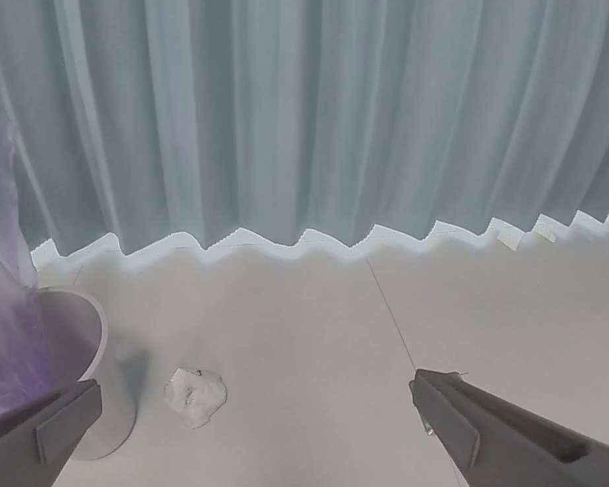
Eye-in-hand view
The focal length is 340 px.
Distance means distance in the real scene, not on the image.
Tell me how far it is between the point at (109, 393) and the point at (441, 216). I get 90.8 centimetres.
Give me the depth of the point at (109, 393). That's 42.6 centimetres.
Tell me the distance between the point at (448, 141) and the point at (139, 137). Estimated: 73.5 centimetres.
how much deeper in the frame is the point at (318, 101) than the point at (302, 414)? Depth difference is 11.6 centimetres.
